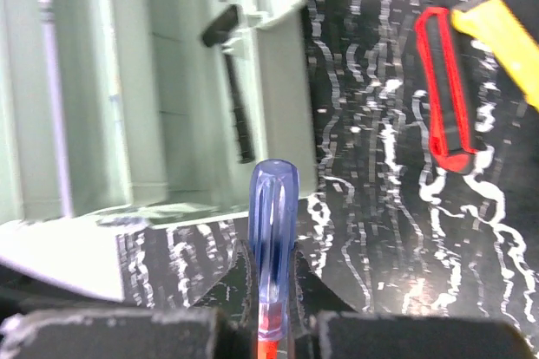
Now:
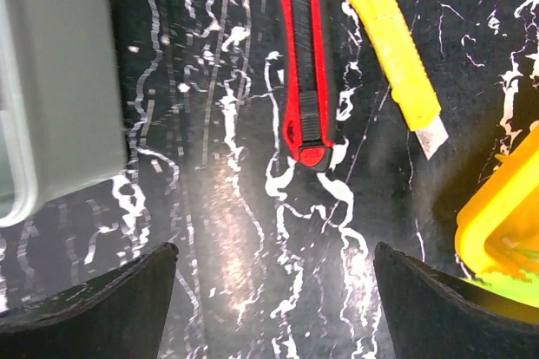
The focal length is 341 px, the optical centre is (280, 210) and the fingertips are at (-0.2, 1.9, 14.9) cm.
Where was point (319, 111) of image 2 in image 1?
[458, 125]
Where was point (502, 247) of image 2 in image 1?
out of view
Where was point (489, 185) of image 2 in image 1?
out of view
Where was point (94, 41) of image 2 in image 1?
[299, 110]
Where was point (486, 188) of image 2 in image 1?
out of view
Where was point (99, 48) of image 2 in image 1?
[302, 114]
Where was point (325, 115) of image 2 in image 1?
[464, 128]
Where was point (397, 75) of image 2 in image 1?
[530, 83]
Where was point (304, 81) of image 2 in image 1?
[444, 106]
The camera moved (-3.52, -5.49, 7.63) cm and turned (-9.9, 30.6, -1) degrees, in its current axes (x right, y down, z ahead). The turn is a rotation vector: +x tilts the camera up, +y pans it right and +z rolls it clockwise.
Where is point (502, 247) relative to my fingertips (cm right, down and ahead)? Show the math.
Match in image 1: out of view, so can't triangulate
Estimated depth ≈ 20.1 cm
Right of the camera ≈ 13.3 cm
Down from the camera ≈ 2.2 cm
From the fingertips = (right, down, depth) - fingertips = (13.3, 2.2, 20.1) - (-0.2, 1.9, 14.9) = (13.5, 0.3, 5.2) cm
Would the fingertips close on that exact spot? no
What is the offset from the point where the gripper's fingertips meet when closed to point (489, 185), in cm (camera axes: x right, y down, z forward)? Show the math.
Match in image 1: out of view, so can't triangulate
Estimated depth ≈ 20.5 cm
Right of the camera ≈ 12.8 cm
Down from the camera ≈ -1.5 cm
From the fingertips = (right, down, depth) - fingertips = (12.8, -1.5, 20.5) - (-0.2, 1.9, 14.9) = (13.0, -3.4, 5.6) cm
Would the fingertips close on that exact spot? no
